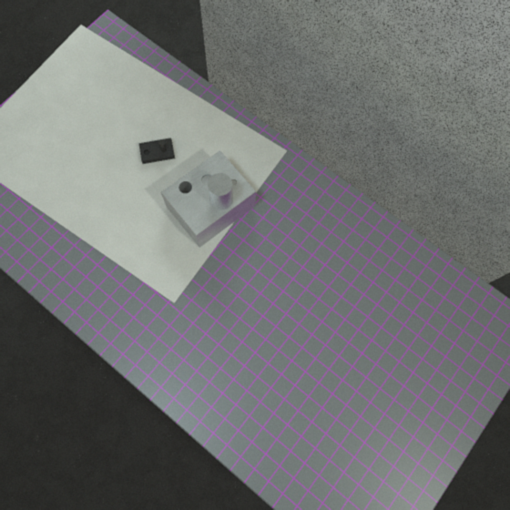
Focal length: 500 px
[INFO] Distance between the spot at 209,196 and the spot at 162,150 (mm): 169
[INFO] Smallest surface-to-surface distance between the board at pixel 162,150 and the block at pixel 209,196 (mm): 77
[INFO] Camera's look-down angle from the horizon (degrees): 73
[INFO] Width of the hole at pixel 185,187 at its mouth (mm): 26
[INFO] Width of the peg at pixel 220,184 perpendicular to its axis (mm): 44
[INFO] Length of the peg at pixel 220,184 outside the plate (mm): 67
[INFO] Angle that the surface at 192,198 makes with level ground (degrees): 0
